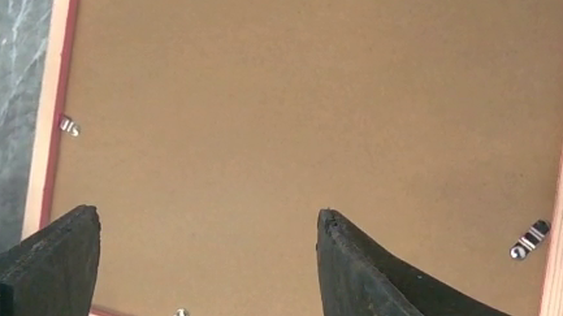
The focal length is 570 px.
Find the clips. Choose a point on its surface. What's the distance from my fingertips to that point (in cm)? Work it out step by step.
Where the fingertips would meet: pixel (205, 218), depth ≈ 14.9 cm
Clips: pixel (528, 238), depth ≈ 29.3 cm
Ahead = object depth - fingertip depth = 29.3 - 14.9 = 14.4 cm
Right of the fingertips ≈ 16.3 cm
Down from the fingertips ≈ 2.9 cm
Distance = √(ahead² + right² + down²) = √(14.4² + 16.3² + 2.9²) = 21.9 cm
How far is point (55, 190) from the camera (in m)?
0.42
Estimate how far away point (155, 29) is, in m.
0.39
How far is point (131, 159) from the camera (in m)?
0.39
